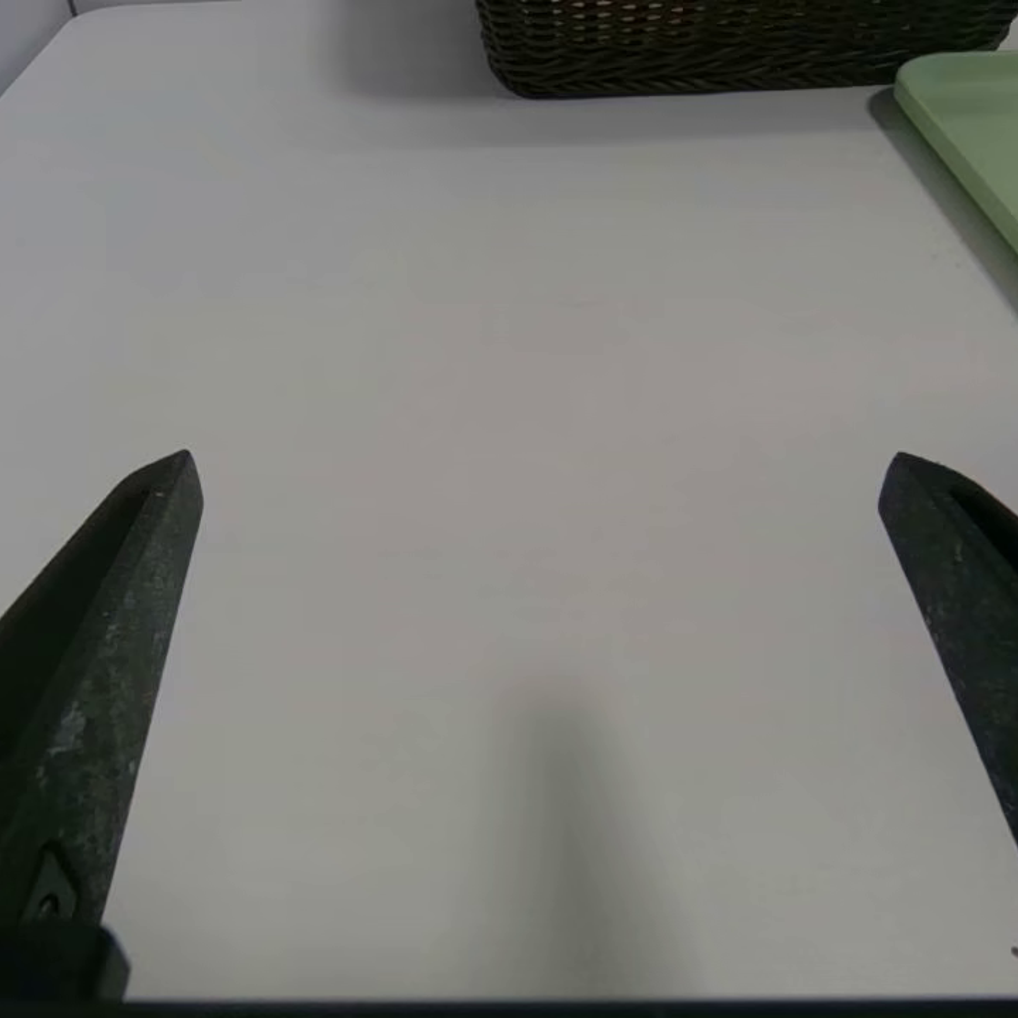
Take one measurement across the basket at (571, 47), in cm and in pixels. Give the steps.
True span ≈ 22.8 cm
Edges: (485, 48), (986, 48)
Span in pixels = 986 − 485 = 501 px
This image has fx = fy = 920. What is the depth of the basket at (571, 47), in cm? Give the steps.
Distance = focal length × true span / span in pixels = 920 × 22.8 / 501 = 41.9 cm
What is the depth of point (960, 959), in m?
0.165
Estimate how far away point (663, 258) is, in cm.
32.7
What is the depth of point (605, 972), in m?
0.167
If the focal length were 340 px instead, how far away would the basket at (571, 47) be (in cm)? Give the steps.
Distance = focal length × true span / span in pixels = 340 × 22.8 / 501 = 15.5 cm
